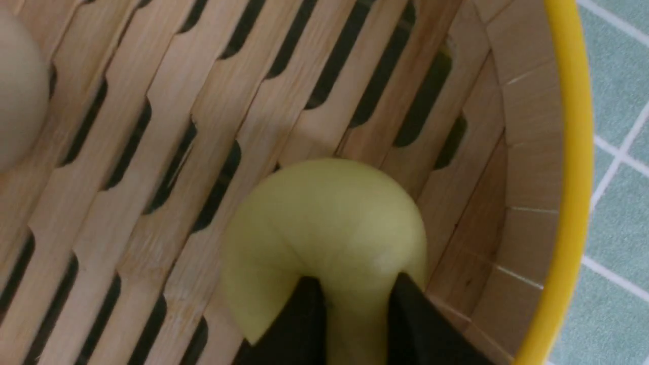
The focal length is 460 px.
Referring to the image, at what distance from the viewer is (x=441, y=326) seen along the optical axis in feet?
0.288

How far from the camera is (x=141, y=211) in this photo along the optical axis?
0.144m

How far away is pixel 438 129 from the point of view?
0.148 m

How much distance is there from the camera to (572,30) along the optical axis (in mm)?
104

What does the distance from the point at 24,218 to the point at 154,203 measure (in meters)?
0.041

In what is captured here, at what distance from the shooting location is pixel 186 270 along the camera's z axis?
14.5 centimetres

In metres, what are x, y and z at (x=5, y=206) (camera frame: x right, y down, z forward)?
(-0.103, 0.005, 0.144)

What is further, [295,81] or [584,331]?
[584,331]

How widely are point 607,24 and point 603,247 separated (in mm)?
84

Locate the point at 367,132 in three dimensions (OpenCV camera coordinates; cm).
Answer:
(1.1, -1.9, 14.7)

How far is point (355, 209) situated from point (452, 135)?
0.054 m

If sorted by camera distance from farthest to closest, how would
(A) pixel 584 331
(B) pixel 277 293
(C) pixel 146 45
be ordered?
1. (A) pixel 584 331
2. (C) pixel 146 45
3. (B) pixel 277 293

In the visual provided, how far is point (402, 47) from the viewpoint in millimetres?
147

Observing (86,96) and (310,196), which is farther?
(86,96)

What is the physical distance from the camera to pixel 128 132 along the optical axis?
144mm

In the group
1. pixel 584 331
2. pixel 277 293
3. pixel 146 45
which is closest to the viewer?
pixel 277 293

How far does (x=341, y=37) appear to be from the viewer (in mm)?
147

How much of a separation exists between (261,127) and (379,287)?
65 mm

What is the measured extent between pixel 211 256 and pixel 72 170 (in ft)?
0.167

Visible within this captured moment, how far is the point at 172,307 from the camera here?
0.477ft

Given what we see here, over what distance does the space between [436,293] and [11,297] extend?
13.5 centimetres

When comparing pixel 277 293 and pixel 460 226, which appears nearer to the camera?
pixel 277 293

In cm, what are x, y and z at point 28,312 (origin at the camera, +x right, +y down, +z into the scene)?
(-9.6, 3.8, 14.4)
